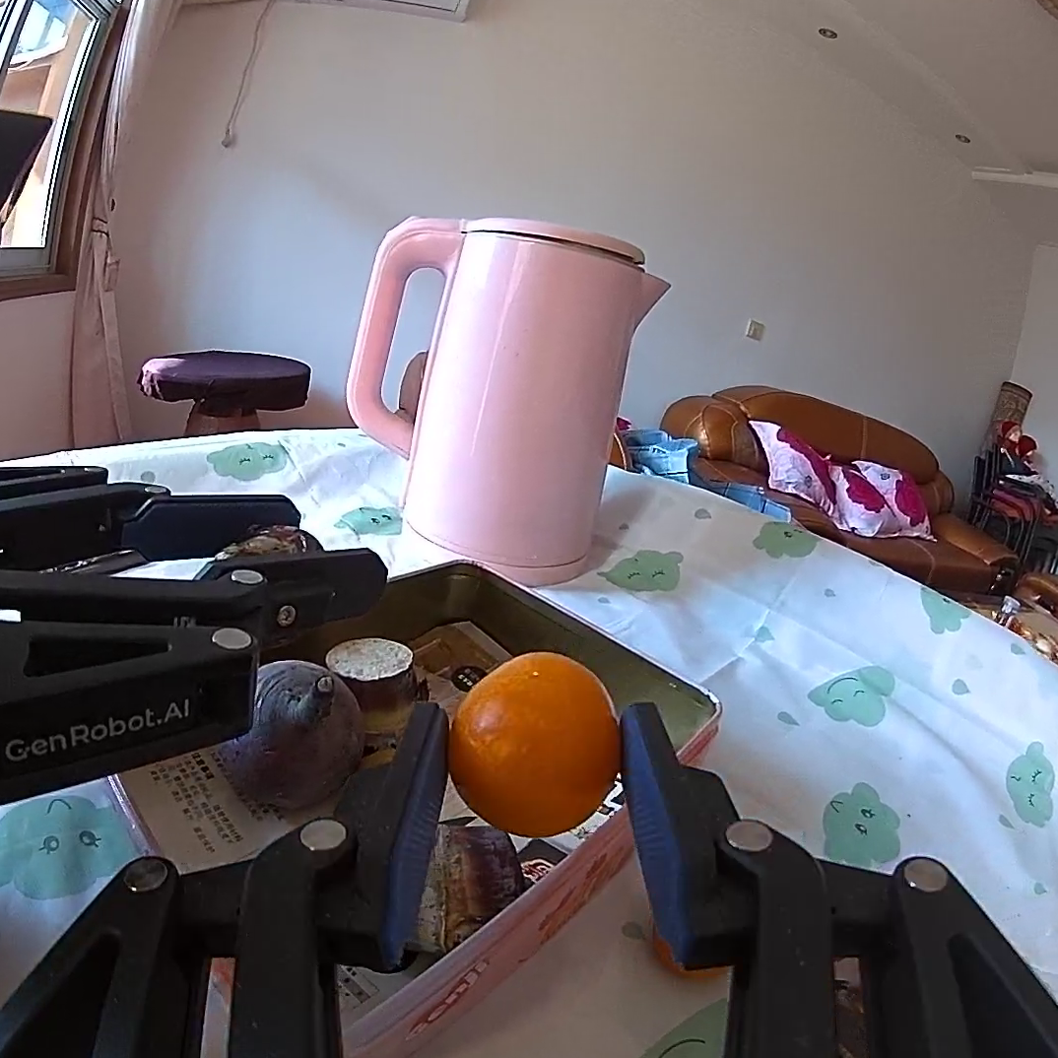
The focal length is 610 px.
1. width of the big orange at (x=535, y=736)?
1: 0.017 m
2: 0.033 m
2
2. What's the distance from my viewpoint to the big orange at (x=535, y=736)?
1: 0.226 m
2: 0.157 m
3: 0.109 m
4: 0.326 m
3
